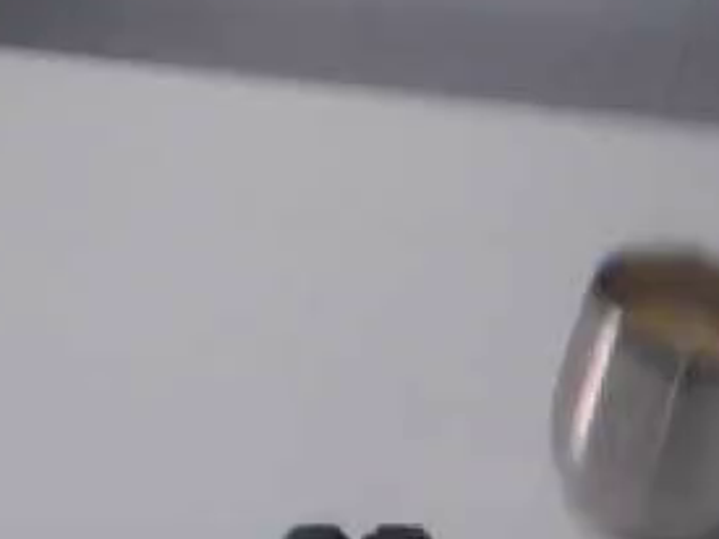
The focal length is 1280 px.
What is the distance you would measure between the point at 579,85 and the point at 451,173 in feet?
1.830

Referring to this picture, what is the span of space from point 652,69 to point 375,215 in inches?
24.78

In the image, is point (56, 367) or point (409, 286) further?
point (409, 286)

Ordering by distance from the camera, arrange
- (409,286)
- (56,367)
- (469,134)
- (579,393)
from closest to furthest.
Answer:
(579,393) < (56,367) < (409,286) < (469,134)

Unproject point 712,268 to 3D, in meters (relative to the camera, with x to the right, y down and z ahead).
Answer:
(0.118, 0.000, 0.433)

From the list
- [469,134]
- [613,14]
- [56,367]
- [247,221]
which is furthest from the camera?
[613,14]

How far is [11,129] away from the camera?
2.158 feet

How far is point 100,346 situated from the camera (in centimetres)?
48.9

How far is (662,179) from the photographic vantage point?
0.654m

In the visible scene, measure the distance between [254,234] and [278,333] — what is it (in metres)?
0.083

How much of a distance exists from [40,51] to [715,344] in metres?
0.890

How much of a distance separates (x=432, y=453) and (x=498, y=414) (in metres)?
0.037

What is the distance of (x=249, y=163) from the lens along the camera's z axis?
2.110ft

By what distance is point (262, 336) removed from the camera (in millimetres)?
508

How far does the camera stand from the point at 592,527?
0.426 metres

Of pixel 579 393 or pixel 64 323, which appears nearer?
pixel 579 393

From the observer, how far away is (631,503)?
41.0 centimetres

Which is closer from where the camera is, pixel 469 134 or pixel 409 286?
pixel 409 286

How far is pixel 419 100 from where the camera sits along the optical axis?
719 mm

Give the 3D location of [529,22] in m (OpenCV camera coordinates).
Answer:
(0.150, -0.218, 1.142)

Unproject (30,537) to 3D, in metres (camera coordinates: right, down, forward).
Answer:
(-0.100, 0.082, 0.390)

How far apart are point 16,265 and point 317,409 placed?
0.155 meters

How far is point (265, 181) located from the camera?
0.627 m
